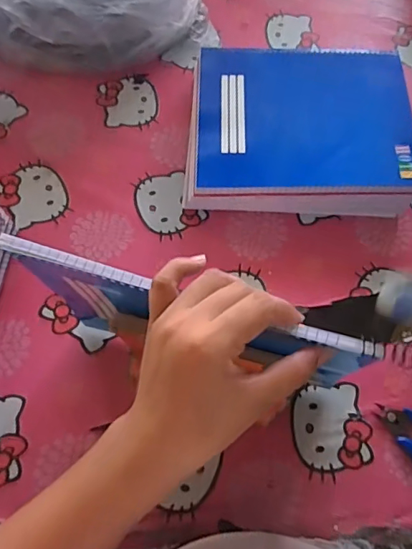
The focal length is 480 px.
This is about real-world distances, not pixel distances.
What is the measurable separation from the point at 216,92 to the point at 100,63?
17.1 cm

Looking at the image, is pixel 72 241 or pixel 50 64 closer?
pixel 72 241

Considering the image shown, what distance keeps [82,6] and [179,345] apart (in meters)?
0.48

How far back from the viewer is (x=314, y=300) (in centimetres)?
50.7

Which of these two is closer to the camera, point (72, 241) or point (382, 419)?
point (382, 419)

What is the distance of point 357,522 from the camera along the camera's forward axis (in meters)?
0.44

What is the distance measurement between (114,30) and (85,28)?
0.03 metres

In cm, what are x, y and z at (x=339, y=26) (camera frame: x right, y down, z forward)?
(19.2, -35.9, 64.7)

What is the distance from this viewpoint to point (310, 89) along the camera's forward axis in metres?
0.55

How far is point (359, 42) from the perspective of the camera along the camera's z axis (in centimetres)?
63.5

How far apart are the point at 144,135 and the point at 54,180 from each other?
4.68 inches

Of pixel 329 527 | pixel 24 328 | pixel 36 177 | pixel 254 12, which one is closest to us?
pixel 329 527

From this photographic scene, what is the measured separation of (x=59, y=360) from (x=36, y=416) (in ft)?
0.17

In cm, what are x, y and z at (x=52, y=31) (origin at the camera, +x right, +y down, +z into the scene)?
(-18.9, -30.3, 59.6)

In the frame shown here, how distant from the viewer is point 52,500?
301 mm

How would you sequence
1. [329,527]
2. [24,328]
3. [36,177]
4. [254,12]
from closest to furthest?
[329,527], [24,328], [36,177], [254,12]

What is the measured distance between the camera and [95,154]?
1.943 ft

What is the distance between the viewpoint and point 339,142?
52.7 centimetres

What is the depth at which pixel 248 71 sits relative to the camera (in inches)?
21.86

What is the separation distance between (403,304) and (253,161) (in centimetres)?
30.9

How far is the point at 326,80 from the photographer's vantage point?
548 millimetres

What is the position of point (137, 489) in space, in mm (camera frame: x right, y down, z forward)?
(-35, 113, 276)

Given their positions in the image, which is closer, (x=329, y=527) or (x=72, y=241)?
(x=329, y=527)
